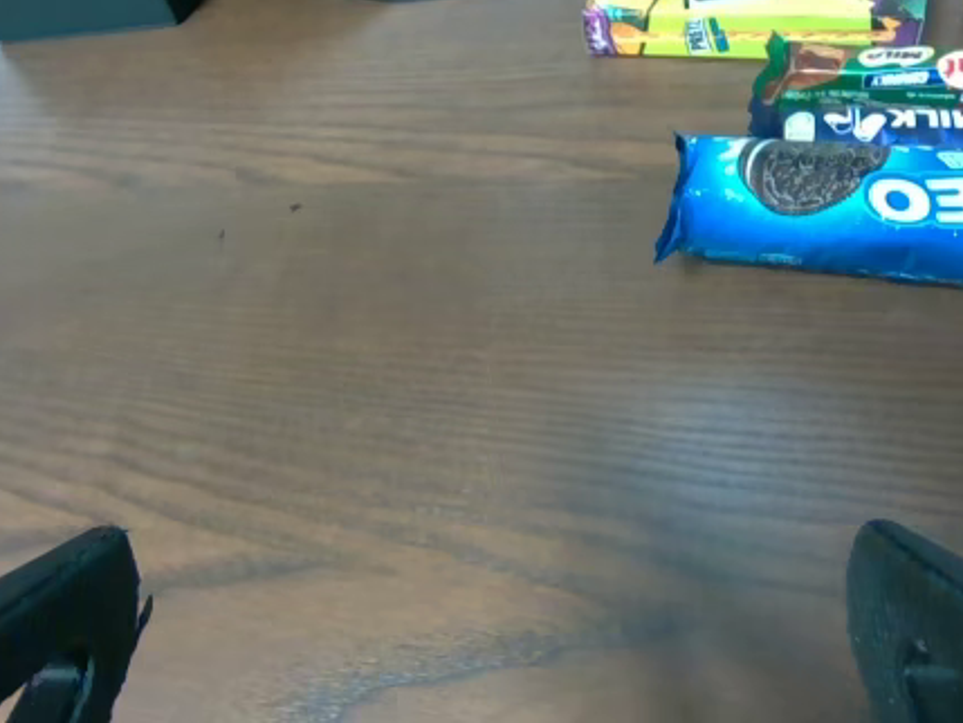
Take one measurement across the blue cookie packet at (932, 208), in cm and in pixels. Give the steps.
True size ≈ 4.2 cm
Edge pixels: (930, 280), (934, 148)
Size in pixels = √((934 − 930)² + (280 − 148)²) = 132 px
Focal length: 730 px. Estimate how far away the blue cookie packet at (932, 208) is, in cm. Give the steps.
Depth = focal length × true size / size in pixels = 730 × 4.2 / 132 = 23.2 cm
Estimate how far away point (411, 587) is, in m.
0.222
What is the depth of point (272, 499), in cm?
25.2
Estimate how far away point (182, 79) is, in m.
0.458
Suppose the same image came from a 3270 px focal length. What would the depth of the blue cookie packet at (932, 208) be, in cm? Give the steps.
Depth = focal length × true size / size in pixels = 3270 × 4.2 / 132 = 104.0 cm
